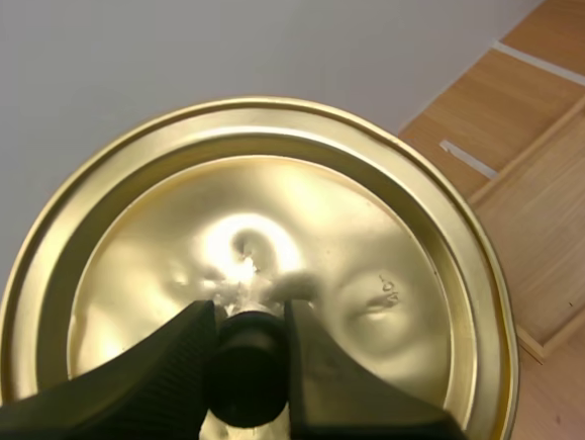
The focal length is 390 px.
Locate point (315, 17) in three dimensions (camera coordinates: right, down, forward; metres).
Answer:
(0.021, -0.186, 0.359)

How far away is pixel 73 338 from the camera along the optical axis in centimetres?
14.0

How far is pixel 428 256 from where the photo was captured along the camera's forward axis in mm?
137

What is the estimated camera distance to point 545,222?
1.372 ft

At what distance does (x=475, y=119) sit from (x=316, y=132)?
0.456 metres

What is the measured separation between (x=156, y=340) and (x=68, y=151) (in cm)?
26.7

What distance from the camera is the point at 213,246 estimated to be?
0.139 metres

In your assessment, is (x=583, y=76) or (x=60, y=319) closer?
(x=60, y=319)

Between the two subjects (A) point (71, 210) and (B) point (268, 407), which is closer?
(B) point (268, 407)

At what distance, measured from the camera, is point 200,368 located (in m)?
0.104

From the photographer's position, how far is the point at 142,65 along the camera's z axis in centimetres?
29.7

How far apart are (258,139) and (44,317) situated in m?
0.095

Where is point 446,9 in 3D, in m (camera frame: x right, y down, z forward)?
(0.178, -0.245, 0.452)

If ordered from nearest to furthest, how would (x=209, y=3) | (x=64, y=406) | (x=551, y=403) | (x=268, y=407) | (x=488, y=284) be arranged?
(x=64, y=406)
(x=268, y=407)
(x=488, y=284)
(x=209, y=3)
(x=551, y=403)

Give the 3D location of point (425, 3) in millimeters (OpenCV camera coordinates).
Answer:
(146, -238, 428)

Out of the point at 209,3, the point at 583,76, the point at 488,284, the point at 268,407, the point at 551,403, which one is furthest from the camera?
the point at 583,76

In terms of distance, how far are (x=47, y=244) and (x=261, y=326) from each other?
79 mm

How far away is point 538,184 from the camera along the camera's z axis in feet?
1.435

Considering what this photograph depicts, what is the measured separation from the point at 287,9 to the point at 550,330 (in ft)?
1.264

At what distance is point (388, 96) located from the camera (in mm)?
491

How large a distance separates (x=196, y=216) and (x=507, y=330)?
111 mm

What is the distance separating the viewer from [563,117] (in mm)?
444

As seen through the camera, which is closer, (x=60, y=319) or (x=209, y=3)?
(x=60, y=319)
